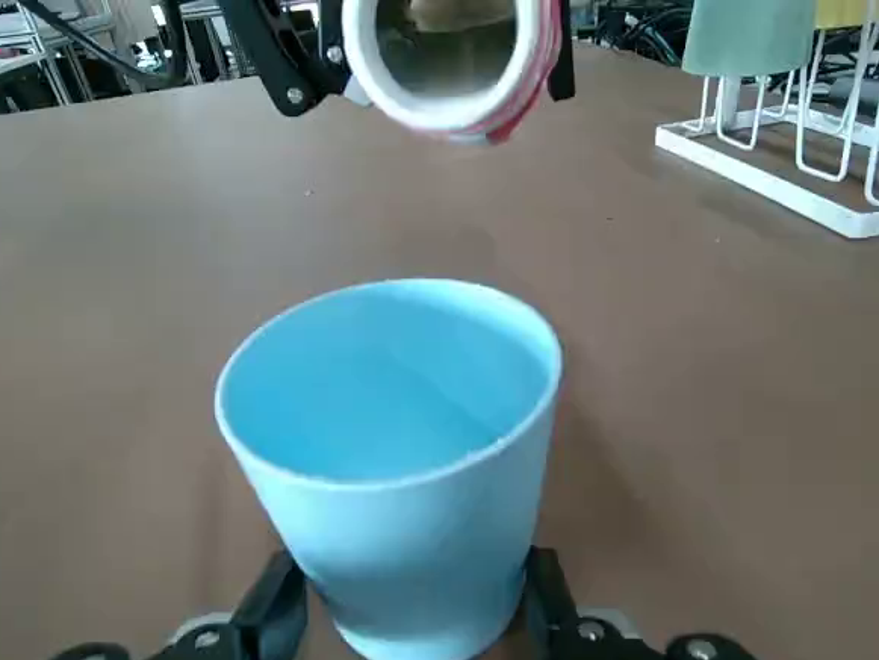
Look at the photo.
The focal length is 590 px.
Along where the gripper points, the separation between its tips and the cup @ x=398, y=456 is 1.1 in.
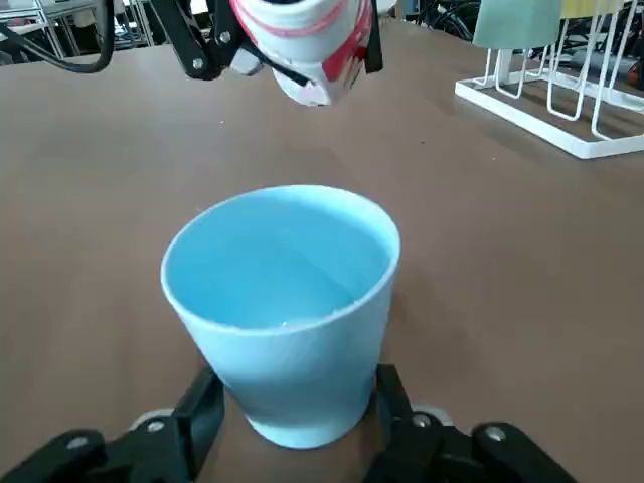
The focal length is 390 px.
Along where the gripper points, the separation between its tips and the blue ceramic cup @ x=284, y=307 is 1.1 in.
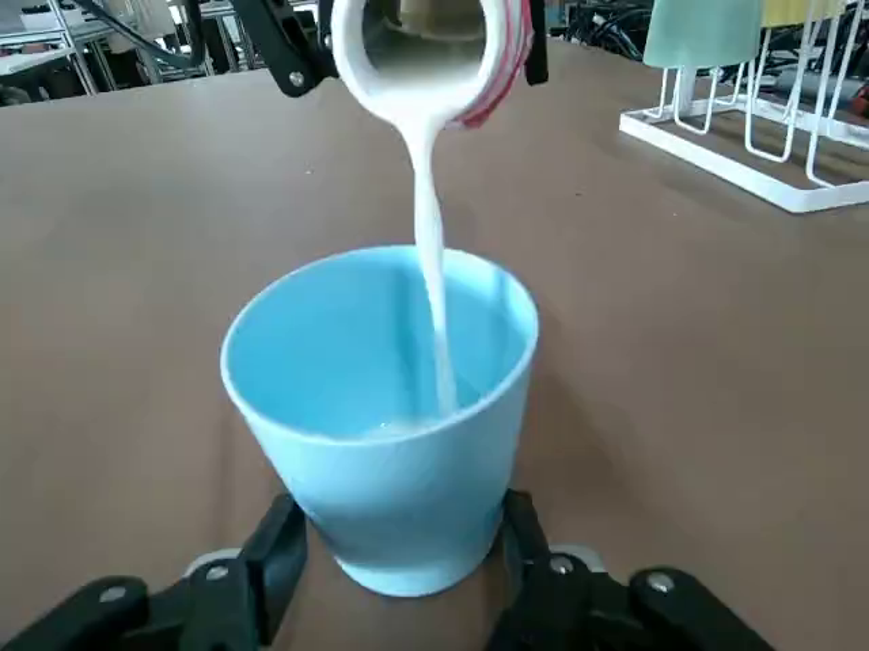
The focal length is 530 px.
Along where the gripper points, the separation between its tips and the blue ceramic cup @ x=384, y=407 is 1.1 in.
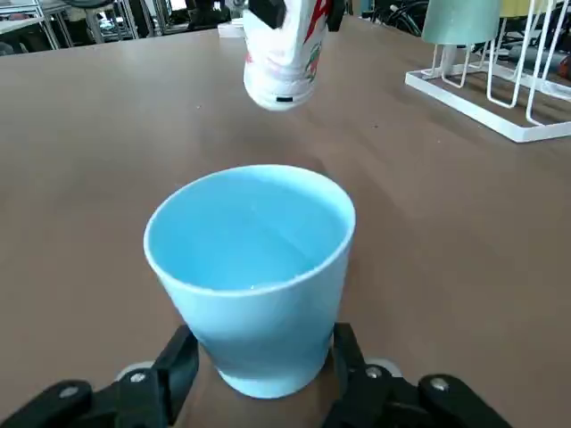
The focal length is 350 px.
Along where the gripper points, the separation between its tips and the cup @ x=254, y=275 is 1.1 in.
